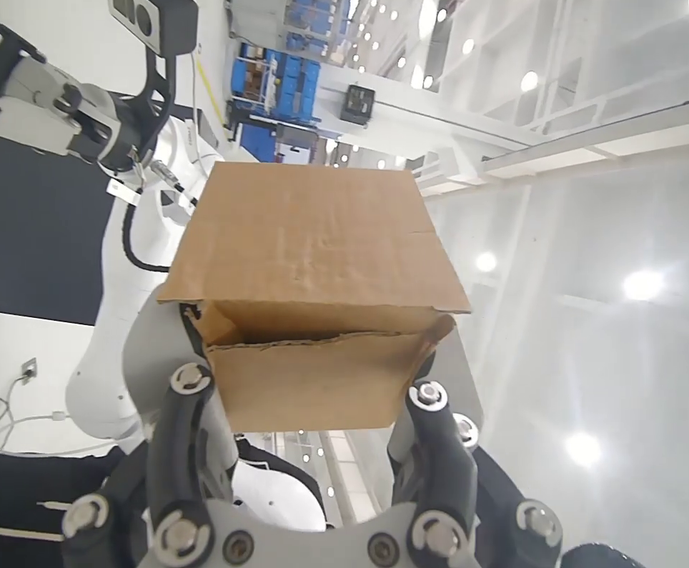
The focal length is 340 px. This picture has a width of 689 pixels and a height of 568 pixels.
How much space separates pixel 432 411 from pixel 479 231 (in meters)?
7.292

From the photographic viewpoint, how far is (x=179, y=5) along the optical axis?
0.217m

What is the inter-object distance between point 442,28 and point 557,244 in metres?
5.111

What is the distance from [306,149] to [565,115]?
472.7 cm

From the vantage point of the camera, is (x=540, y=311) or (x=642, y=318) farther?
(x=540, y=311)

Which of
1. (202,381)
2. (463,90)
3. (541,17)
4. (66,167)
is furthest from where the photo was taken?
(463,90)

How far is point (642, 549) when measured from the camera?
11.447 ft

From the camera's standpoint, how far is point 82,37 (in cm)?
174.4

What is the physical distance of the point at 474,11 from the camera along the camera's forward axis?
6835mm

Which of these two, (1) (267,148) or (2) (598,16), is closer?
(2) (598,16)

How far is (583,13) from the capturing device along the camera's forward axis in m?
5.219

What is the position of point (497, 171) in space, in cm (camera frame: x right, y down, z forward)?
(276.1, -203.3, 653.9)

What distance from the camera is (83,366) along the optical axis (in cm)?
38.6

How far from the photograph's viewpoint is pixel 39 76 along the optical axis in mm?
217

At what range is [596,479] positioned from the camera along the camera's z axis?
4.124 meters

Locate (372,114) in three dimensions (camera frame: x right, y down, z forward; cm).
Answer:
(54.8, -333.3, 701.2)

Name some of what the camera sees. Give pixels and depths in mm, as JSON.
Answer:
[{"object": "short panel", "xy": [311, 386], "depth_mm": 113}, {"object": "broad panel", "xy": [308, 243], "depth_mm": 109}]

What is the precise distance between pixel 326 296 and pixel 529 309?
6253 mm
